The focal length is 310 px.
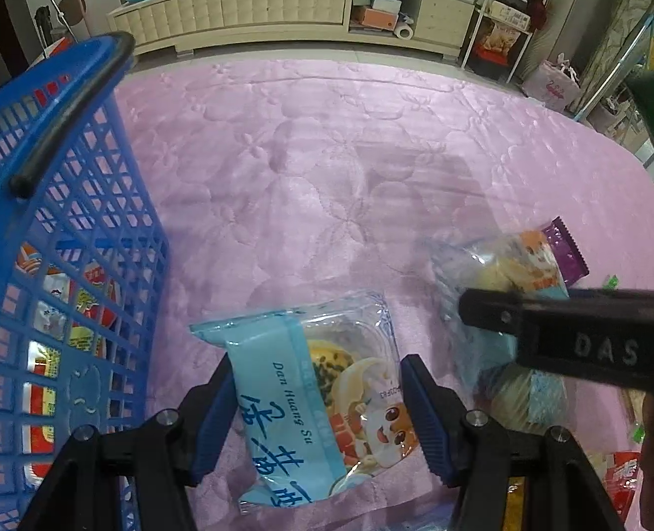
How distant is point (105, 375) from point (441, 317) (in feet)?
0.554

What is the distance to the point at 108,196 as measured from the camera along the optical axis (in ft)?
0.297

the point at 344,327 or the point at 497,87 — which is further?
the point at 497,87

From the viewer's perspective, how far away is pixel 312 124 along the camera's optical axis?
231 millimetres

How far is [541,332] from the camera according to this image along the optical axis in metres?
0.080

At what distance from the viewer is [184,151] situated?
0.692 feet

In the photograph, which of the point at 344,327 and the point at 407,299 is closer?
the point at 344,327

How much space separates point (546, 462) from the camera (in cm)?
5.0

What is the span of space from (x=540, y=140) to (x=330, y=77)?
0.245 meters

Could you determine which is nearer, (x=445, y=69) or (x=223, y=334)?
(x=223, y=334)

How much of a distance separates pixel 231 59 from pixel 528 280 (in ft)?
4.649

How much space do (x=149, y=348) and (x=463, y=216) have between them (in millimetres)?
217

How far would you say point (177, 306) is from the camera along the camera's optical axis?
15.6cm

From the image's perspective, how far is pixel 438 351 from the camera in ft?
0.513

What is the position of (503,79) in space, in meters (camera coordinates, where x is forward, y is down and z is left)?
(1.209, -1.007, -0.948)

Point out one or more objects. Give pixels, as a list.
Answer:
- blue mesh basket (67,262)

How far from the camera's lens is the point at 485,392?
0.457ft

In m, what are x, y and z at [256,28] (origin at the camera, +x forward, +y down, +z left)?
(1.049, -1.084, 0.313)
